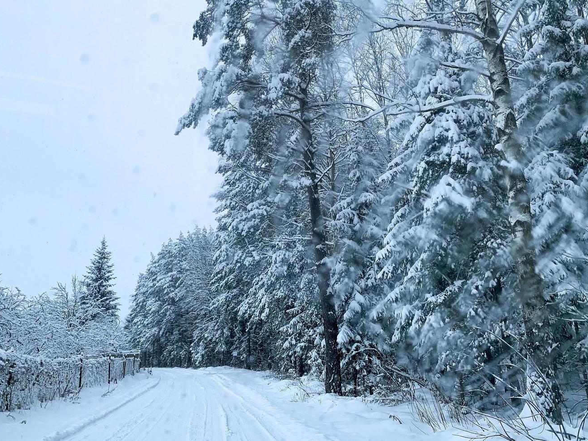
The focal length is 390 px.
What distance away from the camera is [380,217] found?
1246 centimetres

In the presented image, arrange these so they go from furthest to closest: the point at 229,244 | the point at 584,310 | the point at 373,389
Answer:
the point at 229,244
the point at 373,389
the point at 584,310

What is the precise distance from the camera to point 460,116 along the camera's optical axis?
27.1 ft

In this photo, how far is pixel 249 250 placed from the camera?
19.3 m

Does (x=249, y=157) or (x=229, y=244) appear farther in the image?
(x=229, y=244)

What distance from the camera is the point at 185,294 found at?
4530 cm

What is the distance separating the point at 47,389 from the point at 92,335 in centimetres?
626

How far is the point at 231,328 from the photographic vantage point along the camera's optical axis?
35.6 metres

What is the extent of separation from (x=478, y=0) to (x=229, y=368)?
1333 inches

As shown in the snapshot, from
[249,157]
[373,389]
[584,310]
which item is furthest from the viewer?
[249,157]

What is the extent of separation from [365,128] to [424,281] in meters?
6.55

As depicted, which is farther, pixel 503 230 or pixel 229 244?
pixel 229 244

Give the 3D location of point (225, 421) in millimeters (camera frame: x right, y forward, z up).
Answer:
(-1511, 8646, -4451)

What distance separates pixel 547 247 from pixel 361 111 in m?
8.77

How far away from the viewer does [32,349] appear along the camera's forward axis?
41.8 ft

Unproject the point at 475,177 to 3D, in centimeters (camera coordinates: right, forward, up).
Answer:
(371, 792, 88)

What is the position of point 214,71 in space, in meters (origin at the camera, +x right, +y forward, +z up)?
(-2.14, 10.51, 3.99)

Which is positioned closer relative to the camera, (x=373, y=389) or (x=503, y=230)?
(x=503, y=230)

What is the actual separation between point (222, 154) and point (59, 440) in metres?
7.46

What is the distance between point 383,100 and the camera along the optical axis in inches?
405

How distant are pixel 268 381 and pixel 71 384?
1018cm

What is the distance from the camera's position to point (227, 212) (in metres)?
23.3

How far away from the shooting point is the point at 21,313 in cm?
1132
